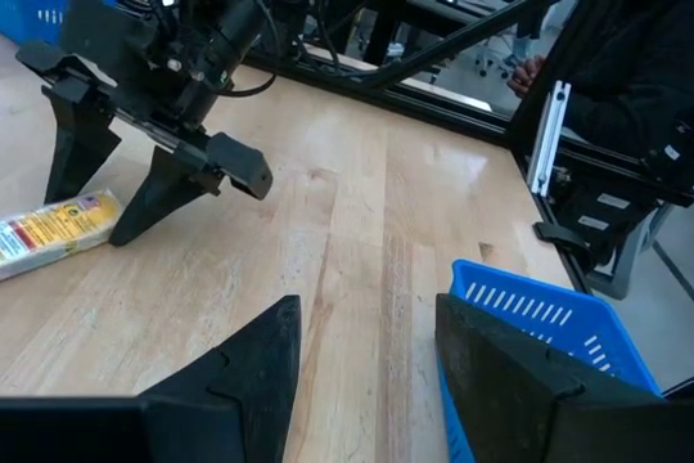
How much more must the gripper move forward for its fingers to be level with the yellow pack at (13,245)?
11.9 centimetres.
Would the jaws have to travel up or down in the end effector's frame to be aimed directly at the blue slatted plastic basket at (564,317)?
Down.
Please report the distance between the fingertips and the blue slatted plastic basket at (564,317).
22.3 centimetres.
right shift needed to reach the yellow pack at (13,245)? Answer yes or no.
No.
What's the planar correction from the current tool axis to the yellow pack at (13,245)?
Left: 18.7 centimetres and down: 2.9 centimetres.
